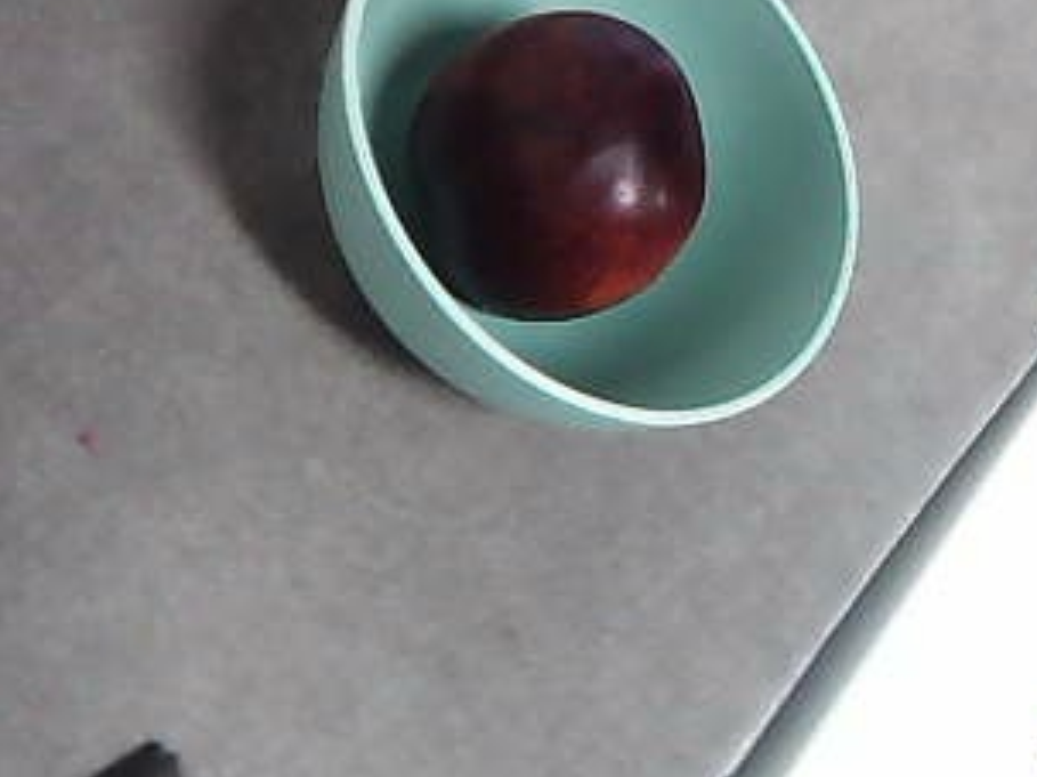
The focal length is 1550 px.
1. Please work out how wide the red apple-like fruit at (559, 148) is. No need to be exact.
0.06m wide.
